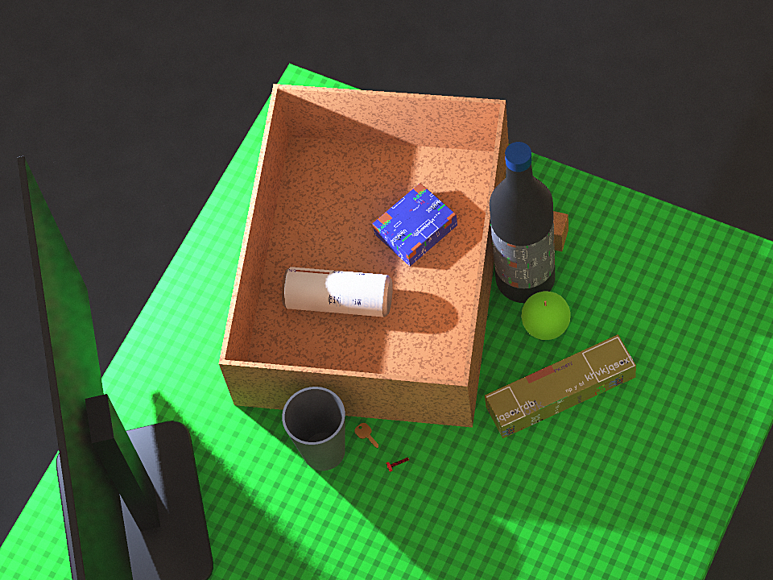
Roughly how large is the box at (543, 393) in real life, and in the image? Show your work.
Actual size ≈ 18.6 cm
Opposite edges: (492, 417), (629, 354)
Apparent size = √((629 - 492)² + (417 - 354)²) = 151 px
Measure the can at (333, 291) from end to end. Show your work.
Actual size ≈ 13.9 cm
Opposite edges: (282, 287), (391, 296)
Apparent size = √((391 - 282)² + (296 - 287)²) = 109 px
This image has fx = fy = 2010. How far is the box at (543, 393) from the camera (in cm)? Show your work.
Distance from the camera = focal length · actual size / apparent size = 2010 · 18.6 / 151 = 247.6 cm
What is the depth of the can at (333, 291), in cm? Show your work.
Distance from the camera = focal length · actual size / apparent size = 2010 · 13.9 / 109 = 256.3 cm
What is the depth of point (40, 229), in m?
2.19
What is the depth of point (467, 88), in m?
3.70
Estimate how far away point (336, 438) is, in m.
2.37
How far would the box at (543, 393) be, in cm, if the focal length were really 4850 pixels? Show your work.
Distance from the camera = focal length · actual size / apparent size = 4850 · 18.6 / 151 = 597.4 cm
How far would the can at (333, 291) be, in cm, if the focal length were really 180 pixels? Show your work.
Distance from the camera = focal length · actual size / apparent size = 180 · 13.9 / 109 = 23.0 cm
